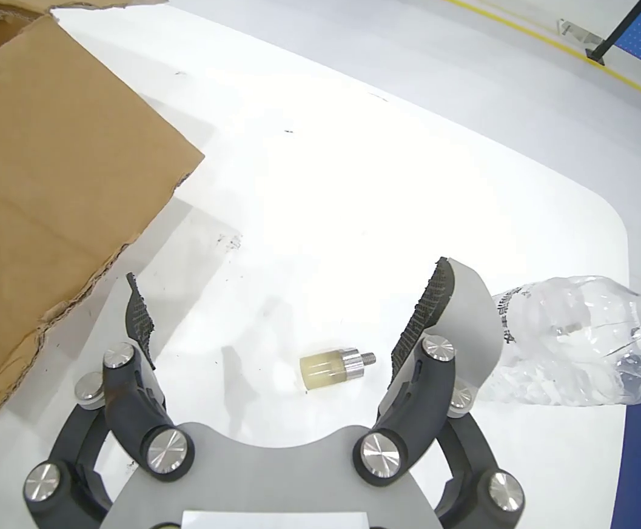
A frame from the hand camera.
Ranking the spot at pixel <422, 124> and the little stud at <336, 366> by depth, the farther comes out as the spot at pixel <422, 124>.
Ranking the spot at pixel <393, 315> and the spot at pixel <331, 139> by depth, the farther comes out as the spot at pixel <331, 139>.
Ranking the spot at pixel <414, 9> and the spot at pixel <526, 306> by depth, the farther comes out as the spot at pixel <414, 9>.
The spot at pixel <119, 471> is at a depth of 189 millimeters.
